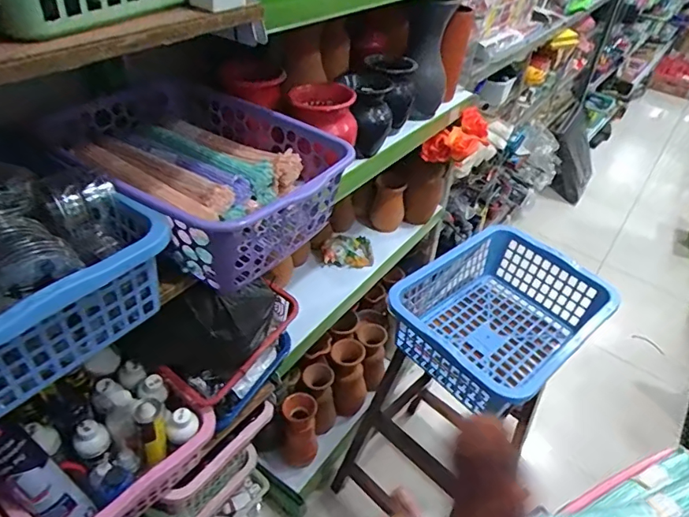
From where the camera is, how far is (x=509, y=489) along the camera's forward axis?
394 mm

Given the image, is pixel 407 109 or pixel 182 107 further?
pixel 407 109

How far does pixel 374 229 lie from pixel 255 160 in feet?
2.440

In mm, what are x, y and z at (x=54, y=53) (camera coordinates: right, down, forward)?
(-253, -179, 421)

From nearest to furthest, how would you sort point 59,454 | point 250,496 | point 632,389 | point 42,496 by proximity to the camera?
point 42,496 → point 59,454 → point 250,496 → point 632,389

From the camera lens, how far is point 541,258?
111.1 centimetres

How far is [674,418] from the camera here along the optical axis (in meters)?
1.948

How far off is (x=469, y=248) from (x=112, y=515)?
0.840 meters

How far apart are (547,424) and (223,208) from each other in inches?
81.45

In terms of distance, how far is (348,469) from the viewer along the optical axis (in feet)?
4.662

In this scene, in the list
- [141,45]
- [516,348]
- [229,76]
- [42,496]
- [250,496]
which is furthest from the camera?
[250,496]

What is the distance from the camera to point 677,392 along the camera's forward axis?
6.449 feet

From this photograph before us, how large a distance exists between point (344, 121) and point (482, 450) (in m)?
0.637

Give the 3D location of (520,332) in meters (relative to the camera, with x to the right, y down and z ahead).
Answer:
(0.395, 0.167, 1.082)

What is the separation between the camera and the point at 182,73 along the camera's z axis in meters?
0.859

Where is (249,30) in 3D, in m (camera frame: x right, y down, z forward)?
(-0.116, -0.278, 0.587)

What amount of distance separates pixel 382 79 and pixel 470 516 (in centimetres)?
88.7

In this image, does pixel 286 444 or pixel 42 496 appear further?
pixel 286 444

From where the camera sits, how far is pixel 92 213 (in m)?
0.588

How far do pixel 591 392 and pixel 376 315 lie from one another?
113.5cm

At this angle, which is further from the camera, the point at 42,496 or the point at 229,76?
the point at 229,76

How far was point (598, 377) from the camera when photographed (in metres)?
2.143

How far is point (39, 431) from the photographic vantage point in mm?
801
